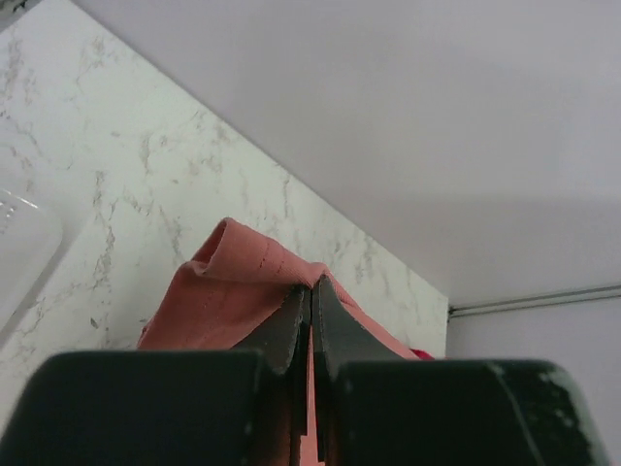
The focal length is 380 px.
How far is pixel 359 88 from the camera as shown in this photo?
60.1 cm

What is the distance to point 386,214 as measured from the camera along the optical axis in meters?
0.85

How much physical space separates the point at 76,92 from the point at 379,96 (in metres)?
0.46

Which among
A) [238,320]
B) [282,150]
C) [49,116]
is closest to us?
[238,320]

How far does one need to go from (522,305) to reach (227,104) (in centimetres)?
87.7

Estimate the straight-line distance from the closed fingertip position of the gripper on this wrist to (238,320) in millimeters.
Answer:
45

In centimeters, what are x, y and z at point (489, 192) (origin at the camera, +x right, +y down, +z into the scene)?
(32.9, -8.0, 71.7)

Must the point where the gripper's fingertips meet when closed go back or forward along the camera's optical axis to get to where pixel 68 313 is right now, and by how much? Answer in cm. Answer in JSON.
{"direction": "forward", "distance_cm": 32.8}

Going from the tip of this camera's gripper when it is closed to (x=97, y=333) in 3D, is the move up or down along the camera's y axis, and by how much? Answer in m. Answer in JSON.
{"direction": "down", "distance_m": 0.111}

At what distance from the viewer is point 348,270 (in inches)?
33.45

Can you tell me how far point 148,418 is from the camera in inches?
1.20

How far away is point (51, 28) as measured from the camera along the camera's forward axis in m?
0.56

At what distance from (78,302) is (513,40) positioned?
65.7 cm

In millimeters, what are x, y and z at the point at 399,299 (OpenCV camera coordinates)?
(207, 161, 946)

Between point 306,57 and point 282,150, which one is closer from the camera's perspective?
point 306,57

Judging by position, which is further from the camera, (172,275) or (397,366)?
(172,275)

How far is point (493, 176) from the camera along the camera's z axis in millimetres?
682

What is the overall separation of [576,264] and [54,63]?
1.04m

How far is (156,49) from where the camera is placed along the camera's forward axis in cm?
63.1

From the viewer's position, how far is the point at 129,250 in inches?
21.53

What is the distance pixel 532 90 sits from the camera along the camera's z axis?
0.54m

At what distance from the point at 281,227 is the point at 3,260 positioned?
43.4 cm

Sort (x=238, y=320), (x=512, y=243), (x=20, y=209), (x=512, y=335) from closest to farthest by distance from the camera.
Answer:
(x=238, y=320) < (x=20, y=209) < (x=512, y=243) < (x=512, y=335)

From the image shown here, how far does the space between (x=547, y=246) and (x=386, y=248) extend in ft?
1.16

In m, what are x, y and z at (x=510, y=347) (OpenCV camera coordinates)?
(0.501, 0.289, 0.971)

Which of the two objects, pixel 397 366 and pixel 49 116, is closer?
pixel 397 366

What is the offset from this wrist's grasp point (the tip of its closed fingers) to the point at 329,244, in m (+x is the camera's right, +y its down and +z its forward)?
(0.031, 0.002, 0.681)
